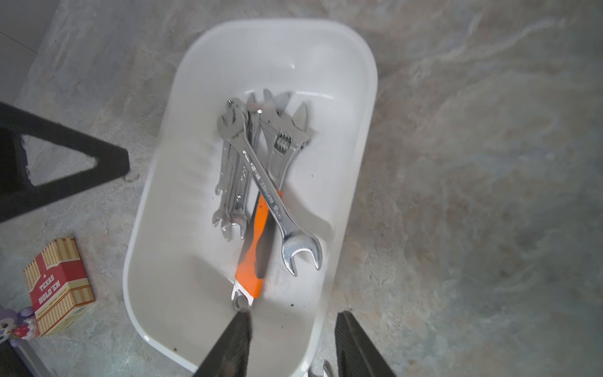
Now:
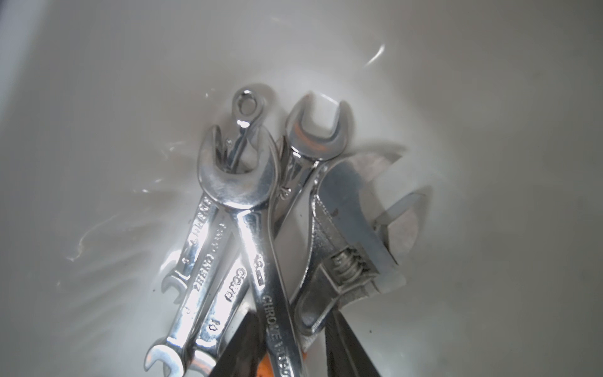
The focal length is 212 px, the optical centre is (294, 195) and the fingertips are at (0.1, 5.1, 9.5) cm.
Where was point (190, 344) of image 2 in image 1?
[230, 211]
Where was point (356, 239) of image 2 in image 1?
[280, 127]
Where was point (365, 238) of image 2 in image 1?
[283, 124]
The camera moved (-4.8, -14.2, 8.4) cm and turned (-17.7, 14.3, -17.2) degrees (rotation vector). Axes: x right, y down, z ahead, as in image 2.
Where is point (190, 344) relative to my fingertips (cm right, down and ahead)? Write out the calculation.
In image 1: (230, 211)
Lens distortion: small
Without the rotation = (230, 211) rotated by (17.7, -14.3, 17.2) degrees = (171, 111)
Parallax in y = 111 - 344 = -233 px
Pixels from centre = 111 - 195 = -84 px
Depth = (focal length · move down - pixels from centre · move ahead) / parallax = (212 · (-14.2) - (-84) · 8.4) / (-233) = (-3010.4 - (-705.6)) / (-233) = -2304.8 / (-233) = 9.9 cm
Right of the camera ≈ -4.9 cm
Down from the camera ≈ 6.5 cm
From the fingertips = (right, down, depth) - fingertips = (-4.9, 6.5, 9.9) - (0.1, 5.1, 9.5) = (-5.0, 1.4, 0.4) cm
Would the fingertips close on that exact spot? maybe
